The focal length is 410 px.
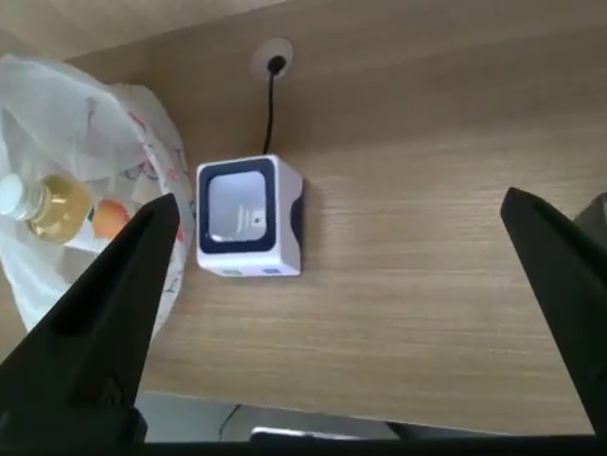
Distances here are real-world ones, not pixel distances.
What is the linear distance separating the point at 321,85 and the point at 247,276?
0.761ft

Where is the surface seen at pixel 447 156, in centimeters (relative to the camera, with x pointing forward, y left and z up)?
(40.1, -14.0, 7.0)

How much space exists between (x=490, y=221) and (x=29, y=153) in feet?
1.674

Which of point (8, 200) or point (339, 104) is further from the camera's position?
point (339, 104)

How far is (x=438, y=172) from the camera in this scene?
0.400 m

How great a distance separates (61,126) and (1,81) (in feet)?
0.257

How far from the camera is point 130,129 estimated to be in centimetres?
51.7

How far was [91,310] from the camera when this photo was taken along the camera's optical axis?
0.274 ft

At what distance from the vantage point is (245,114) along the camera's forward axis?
0.498m

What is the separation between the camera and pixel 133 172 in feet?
1.740

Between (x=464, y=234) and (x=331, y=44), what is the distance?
26.8 cm

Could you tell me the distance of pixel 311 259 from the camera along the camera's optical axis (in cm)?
42.5

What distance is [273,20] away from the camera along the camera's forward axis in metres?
0.518

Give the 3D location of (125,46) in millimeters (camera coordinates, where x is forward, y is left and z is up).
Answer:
(609, 264, 271)

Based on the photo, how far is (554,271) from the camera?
0.094 m

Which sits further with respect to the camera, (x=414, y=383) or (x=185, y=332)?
(x=185, y=332)

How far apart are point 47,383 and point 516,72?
17.74 inches

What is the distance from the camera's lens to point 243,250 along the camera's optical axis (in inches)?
15.25

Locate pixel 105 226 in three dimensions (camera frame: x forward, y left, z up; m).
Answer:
(0.425, 0.205, 0.002)

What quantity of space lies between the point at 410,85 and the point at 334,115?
8.6 cm
